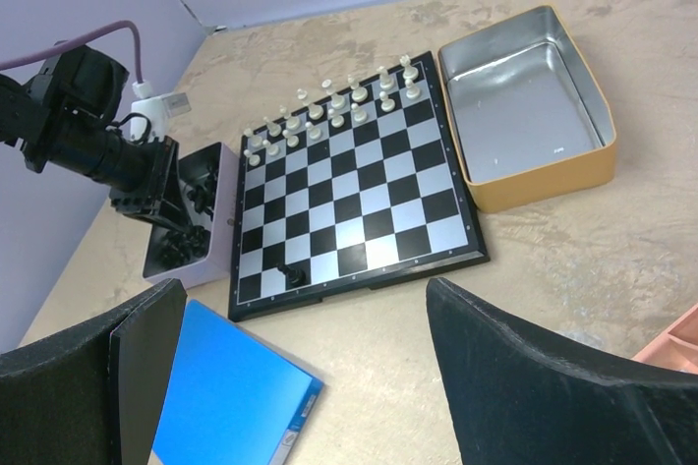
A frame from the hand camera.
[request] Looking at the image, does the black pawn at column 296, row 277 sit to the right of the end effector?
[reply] Nope.
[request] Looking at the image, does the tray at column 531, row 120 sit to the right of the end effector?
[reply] Yep.
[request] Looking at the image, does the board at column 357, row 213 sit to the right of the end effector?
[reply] Yep.
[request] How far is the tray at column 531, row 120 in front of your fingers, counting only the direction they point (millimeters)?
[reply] About 271 millimeters.
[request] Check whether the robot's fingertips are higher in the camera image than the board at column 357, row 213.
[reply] Nope.
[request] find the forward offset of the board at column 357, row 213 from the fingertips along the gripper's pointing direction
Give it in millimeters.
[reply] About 225 millimeters.
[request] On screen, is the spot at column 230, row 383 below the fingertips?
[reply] Yep.
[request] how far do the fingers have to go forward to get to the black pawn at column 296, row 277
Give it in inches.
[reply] About 6.8 inches.
